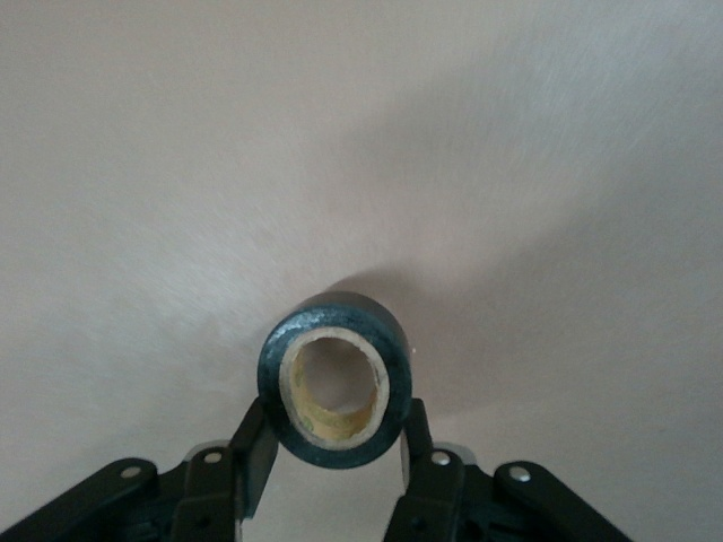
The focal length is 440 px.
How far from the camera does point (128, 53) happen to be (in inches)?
6.40

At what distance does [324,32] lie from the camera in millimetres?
157

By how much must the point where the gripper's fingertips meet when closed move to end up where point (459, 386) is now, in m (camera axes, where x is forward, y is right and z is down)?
(0.008, 0.048, -0.018)

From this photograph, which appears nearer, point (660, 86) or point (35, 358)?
point (660, 86)

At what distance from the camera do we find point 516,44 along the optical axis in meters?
0.154

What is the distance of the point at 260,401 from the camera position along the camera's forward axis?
14.2 cm

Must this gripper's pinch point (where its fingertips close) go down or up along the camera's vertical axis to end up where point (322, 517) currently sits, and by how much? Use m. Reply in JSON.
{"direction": "down", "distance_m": 0.041}

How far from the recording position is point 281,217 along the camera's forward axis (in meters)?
0.168

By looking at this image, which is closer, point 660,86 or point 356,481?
point 660,86

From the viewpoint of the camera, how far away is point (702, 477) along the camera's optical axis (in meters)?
0.171

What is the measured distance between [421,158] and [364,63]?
0.131 ft

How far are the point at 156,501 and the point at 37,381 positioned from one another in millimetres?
118

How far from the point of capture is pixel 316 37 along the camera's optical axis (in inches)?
6.20

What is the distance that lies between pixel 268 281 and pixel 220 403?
0.056m

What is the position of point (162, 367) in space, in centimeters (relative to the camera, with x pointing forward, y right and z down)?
(18.0, -8.4, 3.8)

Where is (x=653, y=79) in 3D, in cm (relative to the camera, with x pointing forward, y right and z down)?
(15.2, 10.1, -6.9)

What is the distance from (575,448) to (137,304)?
0.185m

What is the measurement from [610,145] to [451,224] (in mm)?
63

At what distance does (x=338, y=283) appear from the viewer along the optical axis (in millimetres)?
170

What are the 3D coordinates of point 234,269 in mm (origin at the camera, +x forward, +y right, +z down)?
(172, -51, -3)

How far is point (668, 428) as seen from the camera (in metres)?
0.170

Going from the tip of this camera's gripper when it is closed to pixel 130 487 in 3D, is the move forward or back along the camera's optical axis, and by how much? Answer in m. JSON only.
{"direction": "back", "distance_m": 0.061}

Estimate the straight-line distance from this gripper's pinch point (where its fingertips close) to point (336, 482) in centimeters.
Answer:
3.0

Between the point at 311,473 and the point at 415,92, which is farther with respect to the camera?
the point at 311,473
